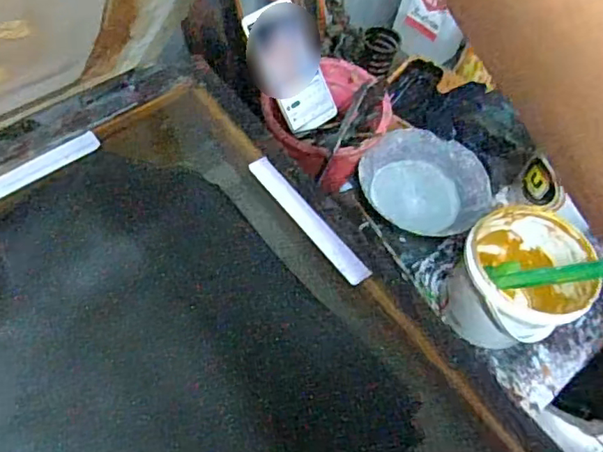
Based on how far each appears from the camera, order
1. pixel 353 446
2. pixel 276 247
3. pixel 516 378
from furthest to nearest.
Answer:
pixel 516 378
pixel 276 247
pixel 353 446

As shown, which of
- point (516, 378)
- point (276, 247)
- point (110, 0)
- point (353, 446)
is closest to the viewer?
point (110, 0)

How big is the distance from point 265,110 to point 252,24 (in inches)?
4.00

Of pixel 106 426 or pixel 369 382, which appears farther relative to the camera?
pixel 369 382

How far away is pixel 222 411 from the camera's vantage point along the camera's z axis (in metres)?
0.469

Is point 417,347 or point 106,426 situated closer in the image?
point 106,426

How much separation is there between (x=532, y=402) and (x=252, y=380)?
0.342 meters

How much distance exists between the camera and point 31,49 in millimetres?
360

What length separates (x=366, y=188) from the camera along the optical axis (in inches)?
28.47

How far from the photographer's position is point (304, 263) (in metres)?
0.539

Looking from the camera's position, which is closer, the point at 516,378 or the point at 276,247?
the point at 276,247

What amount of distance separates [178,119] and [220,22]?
0.551ft

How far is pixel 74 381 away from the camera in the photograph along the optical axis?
0.450 m

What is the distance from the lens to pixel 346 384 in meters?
0.505

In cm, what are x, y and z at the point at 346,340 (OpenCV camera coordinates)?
(3.8, 10.4, 51.8)

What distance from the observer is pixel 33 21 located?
1.029 feet

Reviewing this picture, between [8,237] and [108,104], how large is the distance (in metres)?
0.204

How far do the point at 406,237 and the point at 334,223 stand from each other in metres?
0.199

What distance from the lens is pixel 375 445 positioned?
1.599 feet

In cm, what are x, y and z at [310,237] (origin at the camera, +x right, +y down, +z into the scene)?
(0.6, 1.1, 55.2)

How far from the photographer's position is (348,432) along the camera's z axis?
1.609 ft

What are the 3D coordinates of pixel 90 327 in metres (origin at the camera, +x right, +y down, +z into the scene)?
(-0.185, 0.089, 0.469)

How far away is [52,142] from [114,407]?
0.296 m
